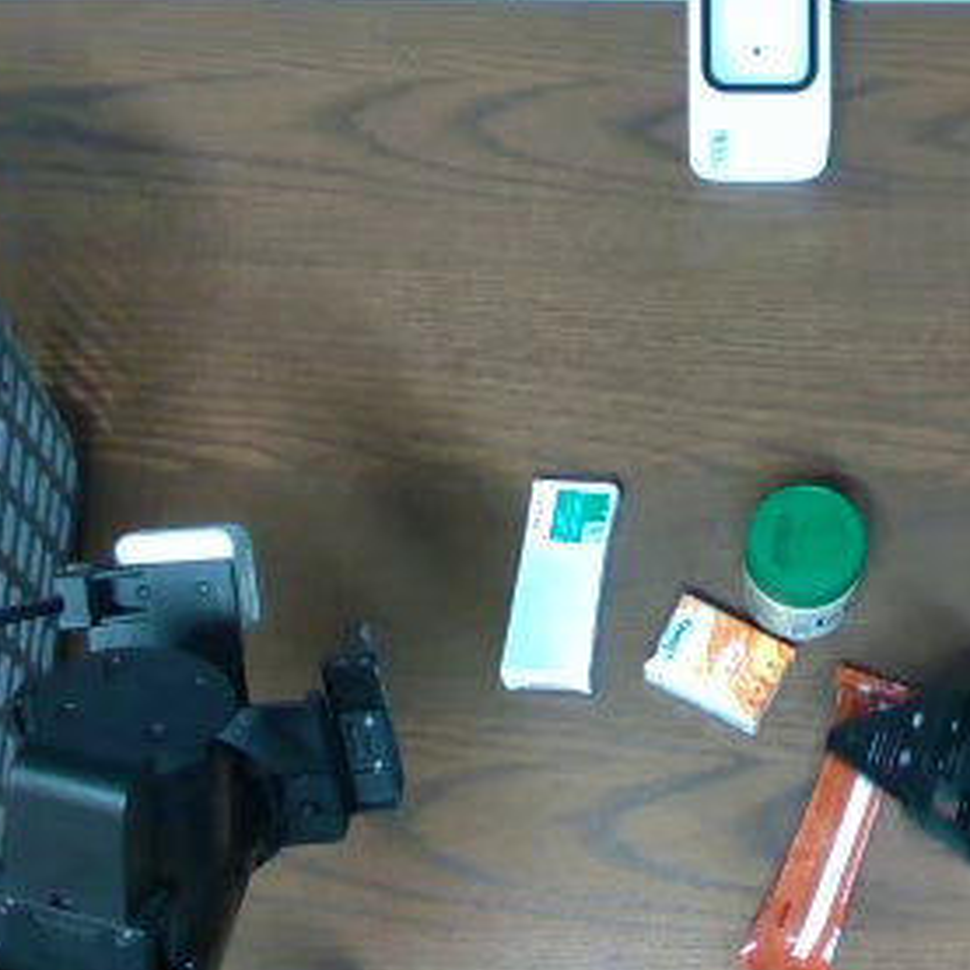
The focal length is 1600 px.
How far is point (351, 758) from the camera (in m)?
0.621
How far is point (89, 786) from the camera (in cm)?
44.8
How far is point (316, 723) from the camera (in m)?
0.587
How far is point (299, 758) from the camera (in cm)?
59.6
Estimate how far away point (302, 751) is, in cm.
59.4
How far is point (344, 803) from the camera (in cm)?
61.2
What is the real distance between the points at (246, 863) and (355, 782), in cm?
7.6
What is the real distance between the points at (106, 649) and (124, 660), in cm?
0.8
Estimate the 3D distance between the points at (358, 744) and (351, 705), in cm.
1.5
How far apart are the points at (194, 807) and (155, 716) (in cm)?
3.0
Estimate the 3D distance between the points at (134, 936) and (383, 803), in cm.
16.9
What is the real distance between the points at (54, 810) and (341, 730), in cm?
16.9
